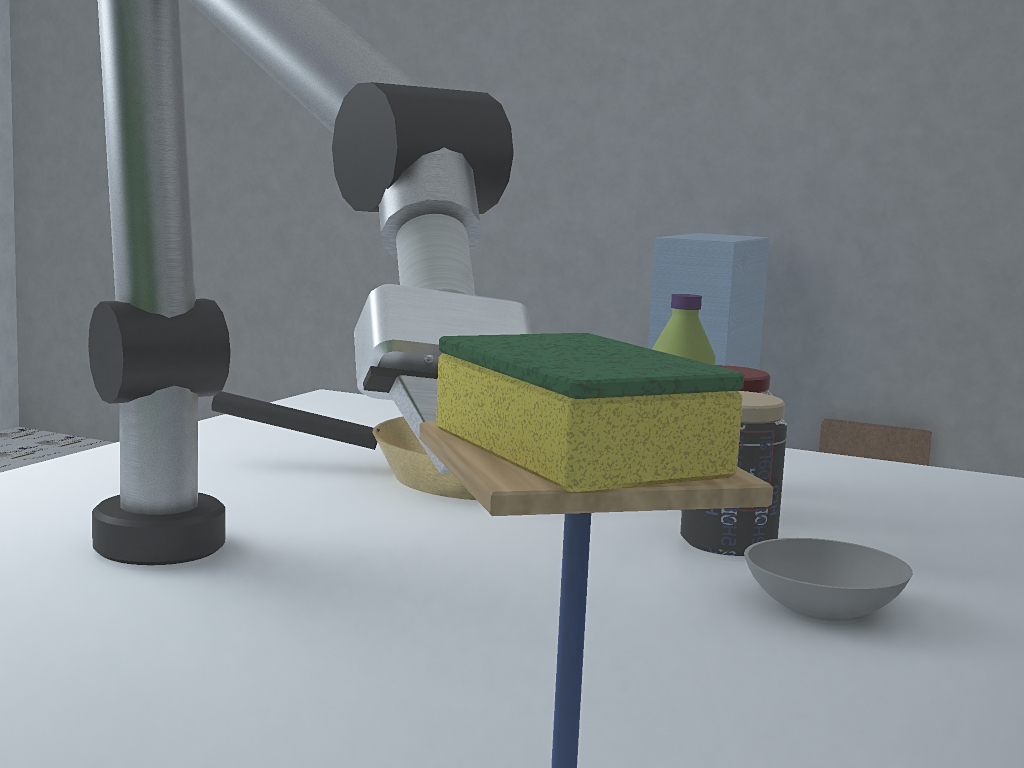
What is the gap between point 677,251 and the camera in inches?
121.98

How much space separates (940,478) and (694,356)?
0.349 m

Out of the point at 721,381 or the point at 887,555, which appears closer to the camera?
the point at 721,381

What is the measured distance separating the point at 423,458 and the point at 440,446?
0.717m

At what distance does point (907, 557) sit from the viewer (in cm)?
106.2

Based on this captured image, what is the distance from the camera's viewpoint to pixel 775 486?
104.3cm

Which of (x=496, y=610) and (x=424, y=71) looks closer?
(x=496, y=610)

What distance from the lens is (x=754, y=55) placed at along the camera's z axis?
3.574 m

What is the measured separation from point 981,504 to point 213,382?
77.3 cm

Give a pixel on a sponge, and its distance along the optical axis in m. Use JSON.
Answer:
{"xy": [590, 409], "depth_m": 0.391}

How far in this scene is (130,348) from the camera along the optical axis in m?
0.921

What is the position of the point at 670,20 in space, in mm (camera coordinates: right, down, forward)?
(468, -1073, 3661)

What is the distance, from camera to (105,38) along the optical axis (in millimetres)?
939

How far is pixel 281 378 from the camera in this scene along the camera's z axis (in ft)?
14.472

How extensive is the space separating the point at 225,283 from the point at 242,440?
3.175m

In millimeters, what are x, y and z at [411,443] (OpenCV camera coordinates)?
(-108, 64, 1331)

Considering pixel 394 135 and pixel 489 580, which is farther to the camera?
pixel 489 580

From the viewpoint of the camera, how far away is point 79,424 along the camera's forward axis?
15.866 ft
